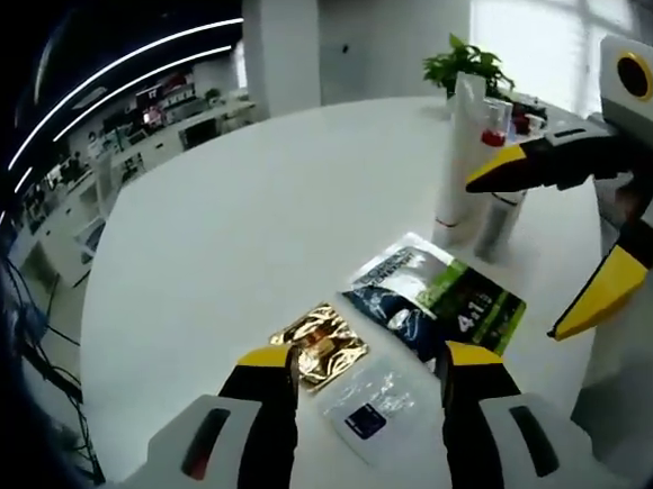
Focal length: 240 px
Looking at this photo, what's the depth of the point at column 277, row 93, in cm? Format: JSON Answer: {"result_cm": 223.8}
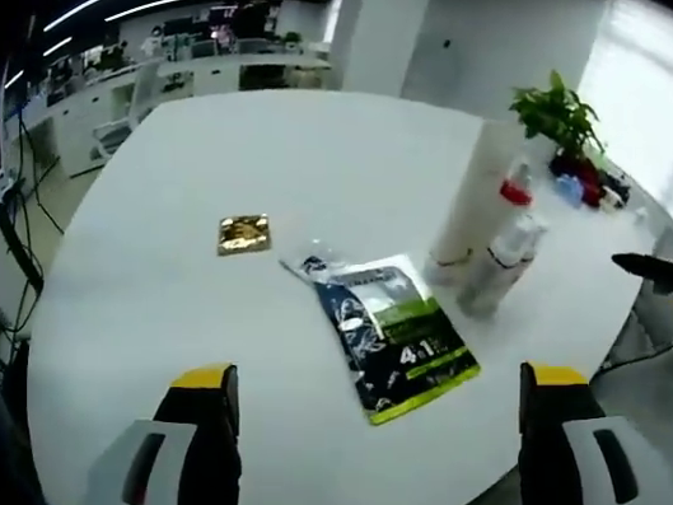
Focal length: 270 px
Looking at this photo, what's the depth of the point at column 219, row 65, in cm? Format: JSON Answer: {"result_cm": 160.9}
